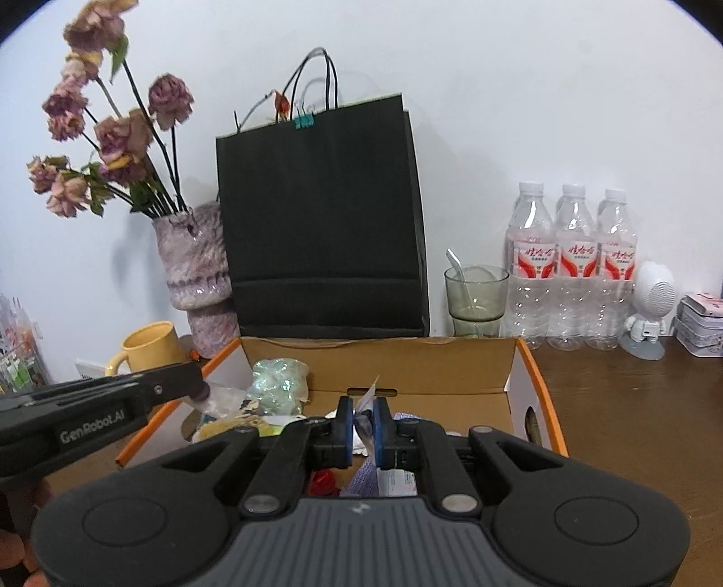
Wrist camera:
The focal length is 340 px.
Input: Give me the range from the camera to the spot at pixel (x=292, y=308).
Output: 43.0 centimetres
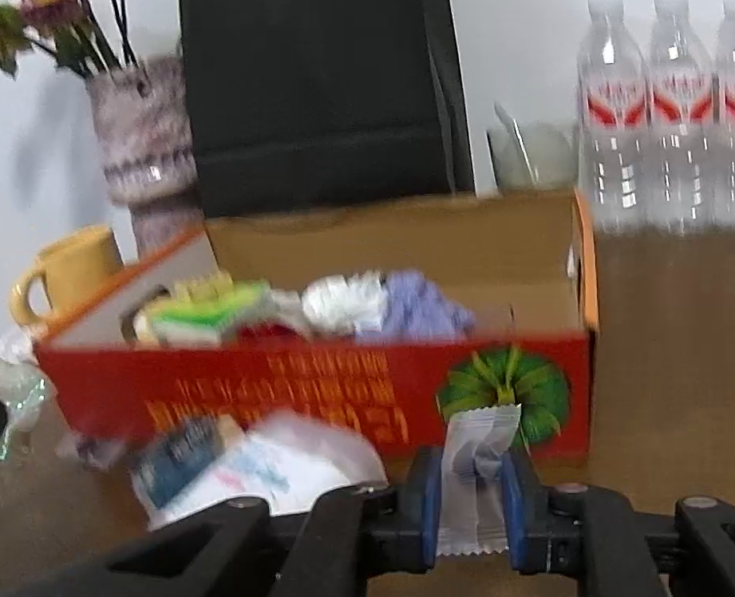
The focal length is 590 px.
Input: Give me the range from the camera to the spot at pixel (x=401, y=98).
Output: 47.6 centimetres
